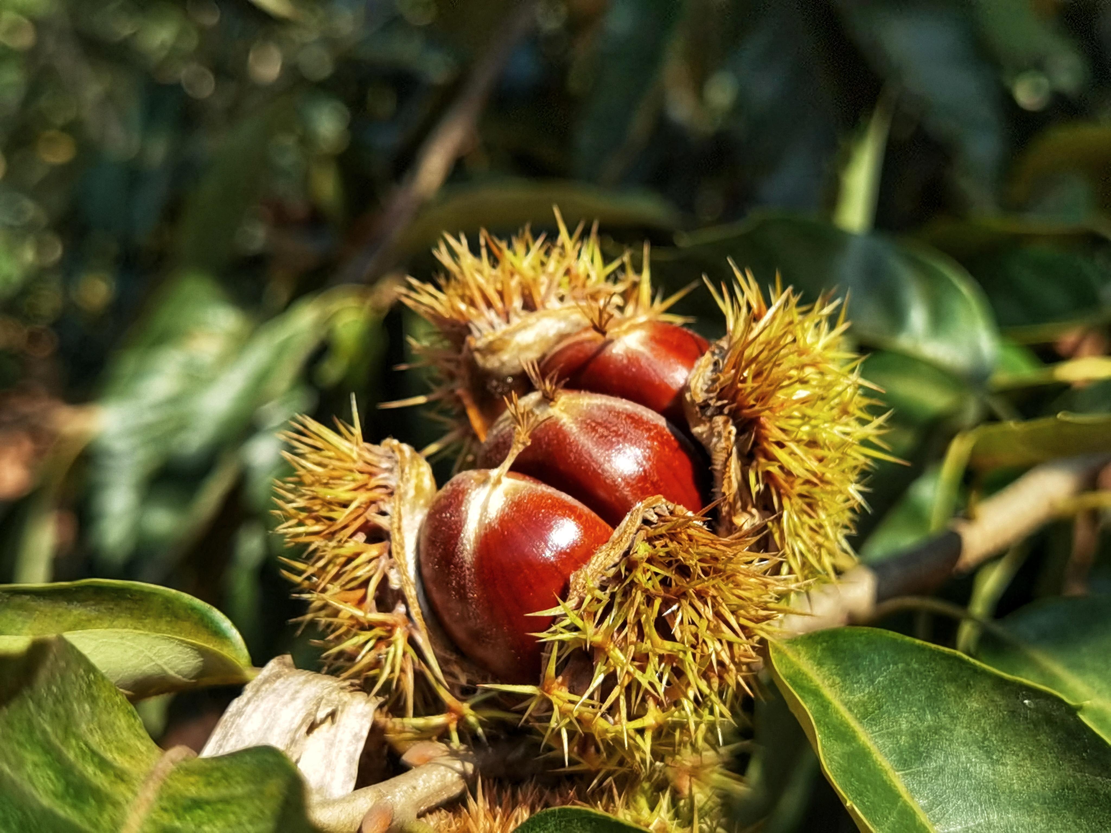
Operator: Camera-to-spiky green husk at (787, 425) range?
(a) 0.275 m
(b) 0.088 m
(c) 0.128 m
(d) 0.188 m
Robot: (d) 0.188 m
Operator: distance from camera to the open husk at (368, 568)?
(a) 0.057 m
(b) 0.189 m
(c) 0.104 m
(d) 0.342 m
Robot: (b) 0.189 m
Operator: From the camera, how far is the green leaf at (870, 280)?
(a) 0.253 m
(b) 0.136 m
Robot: (a) 0.253 m
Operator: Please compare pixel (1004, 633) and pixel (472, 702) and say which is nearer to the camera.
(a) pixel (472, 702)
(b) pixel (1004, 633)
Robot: (a) pixel (472, 702)
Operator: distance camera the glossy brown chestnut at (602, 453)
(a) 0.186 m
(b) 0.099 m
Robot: (a) 0.186 m
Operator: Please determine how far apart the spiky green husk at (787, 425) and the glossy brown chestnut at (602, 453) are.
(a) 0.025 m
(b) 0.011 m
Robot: (a) 0.025 m
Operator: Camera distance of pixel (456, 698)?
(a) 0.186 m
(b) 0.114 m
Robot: (a) 0.186 m
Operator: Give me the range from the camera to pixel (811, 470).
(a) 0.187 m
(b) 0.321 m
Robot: (a) 0.187 m
